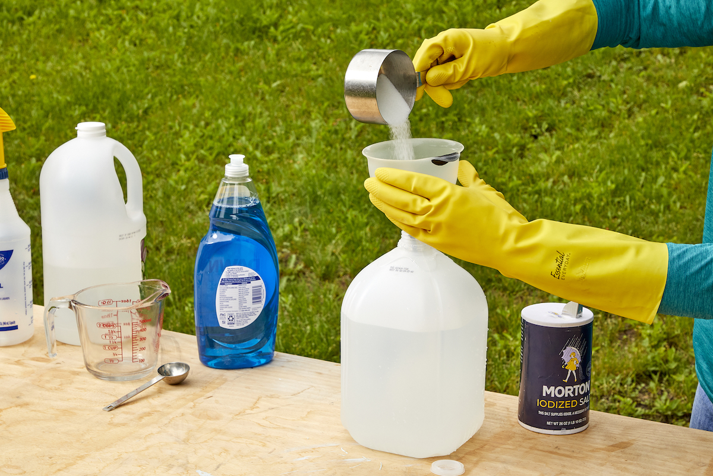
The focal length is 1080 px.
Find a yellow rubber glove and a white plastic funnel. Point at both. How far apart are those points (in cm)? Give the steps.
Yellow rubber glove: pixel (524, 242), depth ≈ 116.2 cm
White plastic funnel: pixel (423, 154), depth ≈ 120.7 cm
Difference in the image plane ≈ 14.4 cm
Depth difference = 120.7 − 116.2 = 4.5 cm
Straight-line distance = √(difference in the image plane² + depth difference²) = √(14.4² + 4.5²) = 15.1 cm
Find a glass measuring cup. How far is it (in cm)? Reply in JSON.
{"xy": [114, 328], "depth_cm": 129.8}
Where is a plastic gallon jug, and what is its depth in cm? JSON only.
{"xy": [414, 354], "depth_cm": 114.4}
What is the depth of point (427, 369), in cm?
114.7
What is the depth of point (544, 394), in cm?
118.9
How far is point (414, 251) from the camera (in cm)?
117.9
